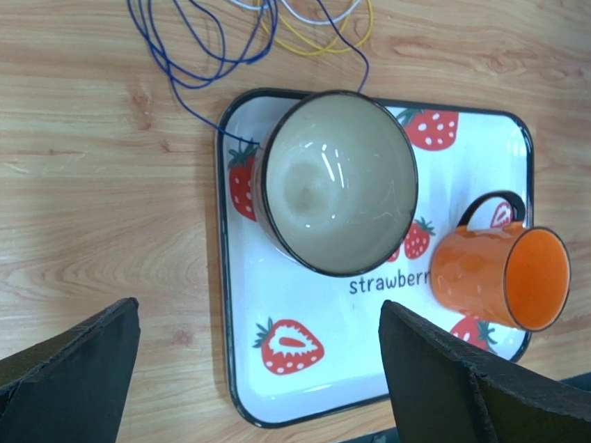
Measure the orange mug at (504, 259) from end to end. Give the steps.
Real size ≈ 10.7 cm
Edge pixels: (486, 320), (522, 201)
Apparent size = sqrt((522 - 486)^2 + (320 - 201)^2) = 124 px
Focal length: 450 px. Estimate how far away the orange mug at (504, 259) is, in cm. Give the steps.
Distance from the camera = focal length * real size / apparent size = 450 * 10.7 / 124 = 38.8 cm
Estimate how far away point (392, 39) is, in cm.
41.1
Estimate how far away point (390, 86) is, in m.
0.413
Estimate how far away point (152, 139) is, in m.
0.324
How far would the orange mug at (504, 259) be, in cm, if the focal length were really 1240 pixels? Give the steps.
Distance from the camera = focal length * real size / apparent size = 1240 * 10.7 / 124 = 107.0 cm
